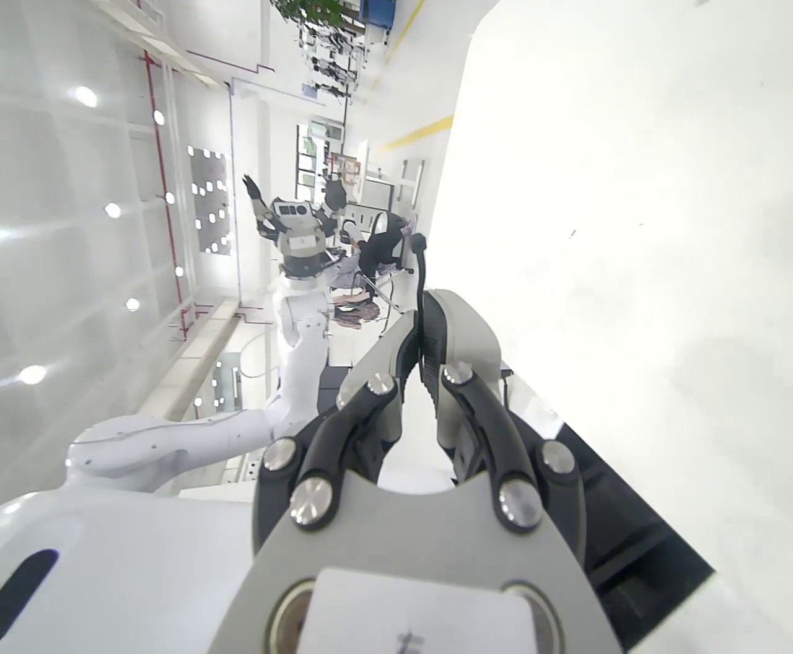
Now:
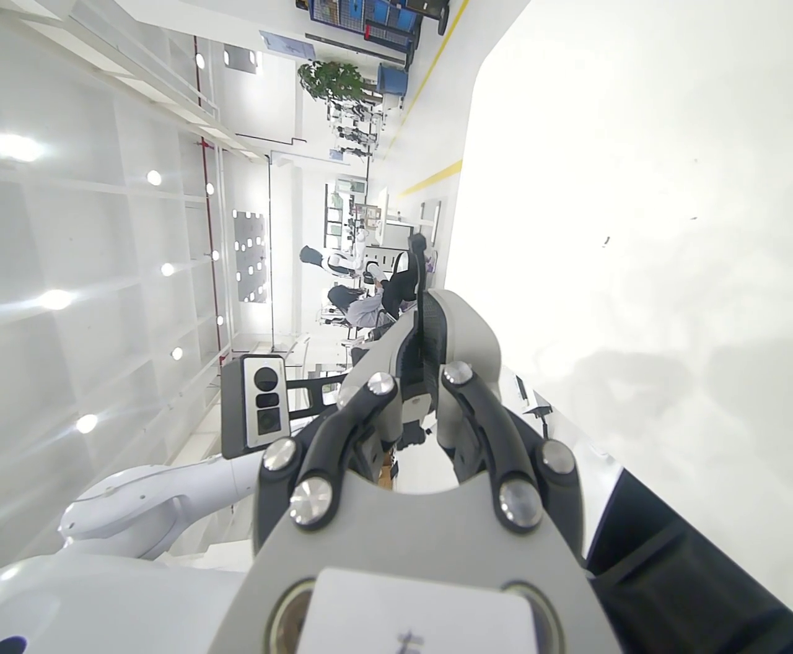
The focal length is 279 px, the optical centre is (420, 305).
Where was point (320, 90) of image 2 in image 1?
[292, 9]
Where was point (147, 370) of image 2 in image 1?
[99, 320]
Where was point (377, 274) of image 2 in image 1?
[354, 233]
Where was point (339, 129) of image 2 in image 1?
[314, 60]
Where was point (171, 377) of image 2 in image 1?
[128, 329]
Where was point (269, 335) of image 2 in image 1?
[236, 290]
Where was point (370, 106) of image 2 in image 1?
[350, 37]
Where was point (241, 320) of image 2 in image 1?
[203, 272]
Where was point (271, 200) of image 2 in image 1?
[234, 139]
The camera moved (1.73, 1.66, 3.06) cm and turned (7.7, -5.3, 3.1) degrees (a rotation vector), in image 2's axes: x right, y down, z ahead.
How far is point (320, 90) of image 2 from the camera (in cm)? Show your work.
Same point in image 1: (292, 9)
Lens distortion: small
With the camera's turn undone = (292, 9) rotated by (-7.7, 5.3, -3.1) degrees = (322, 93)
Disparity in y = 93 − 90 = 3 px, too small to triangulate
Estimated depth ≈ 460.2 cm
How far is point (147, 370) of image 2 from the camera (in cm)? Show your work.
Same point in image 1: (99, 320)
Lens distortion: small
With the camera's turn undone = (99, 320) rotated by (-7.7, 5.3, -3.1) degrees = (150, 370)
Disparity in x = 150 − 147 = 3 px, too small to triangulate
Estimated depth ≈ 477.1 cm
